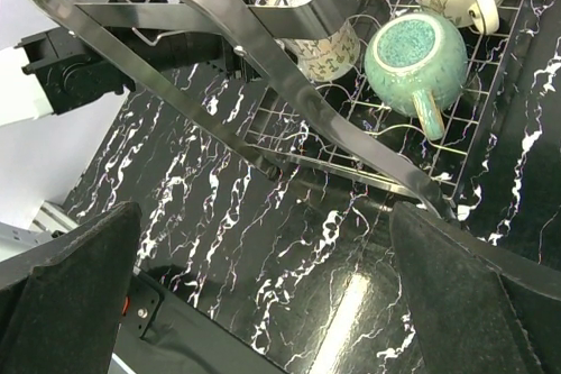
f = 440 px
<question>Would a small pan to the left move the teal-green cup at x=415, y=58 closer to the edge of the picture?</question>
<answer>Yes.</answer>
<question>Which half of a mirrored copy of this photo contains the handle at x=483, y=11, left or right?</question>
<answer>Left.</answer>
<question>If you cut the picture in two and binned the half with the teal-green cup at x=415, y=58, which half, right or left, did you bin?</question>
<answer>Right.</answer>
